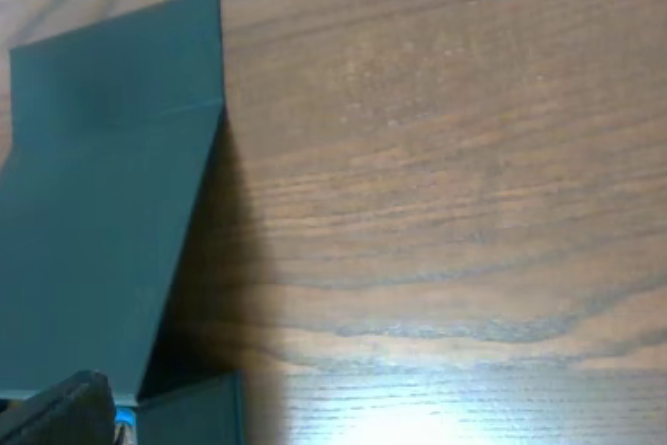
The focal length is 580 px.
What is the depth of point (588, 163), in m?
0.276
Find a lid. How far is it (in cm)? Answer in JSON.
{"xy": [48, 306], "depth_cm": 33.1}
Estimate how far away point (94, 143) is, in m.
0.394
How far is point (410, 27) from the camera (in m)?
0.315
